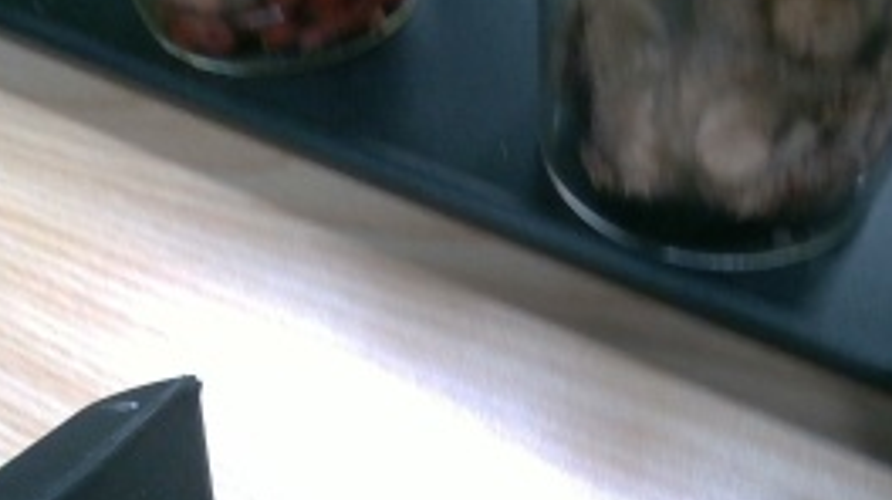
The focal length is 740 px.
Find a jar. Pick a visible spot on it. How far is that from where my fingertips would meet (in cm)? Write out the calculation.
Where the fingertips would meet: at (563, 393), depth ≈ 11.2 cm
Jar: at (255, 8), depth ≈ 14.4 cm
Ahead = object depth - fingertip depth = 14.4 - 11.2 = 3.2 cm
Right of the fingertips ≈ -5.8 cm
Down from the fingertips ≈ -7.4 cm
Distance = sqrt(ahead^2 + right^2 + down^2) = sqrt(3.2^2 + (-5.8)^2 + (-7.4)^2) = 9.9 cm
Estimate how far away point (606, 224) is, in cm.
12.6
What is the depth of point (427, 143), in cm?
14.4
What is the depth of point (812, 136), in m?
0.10
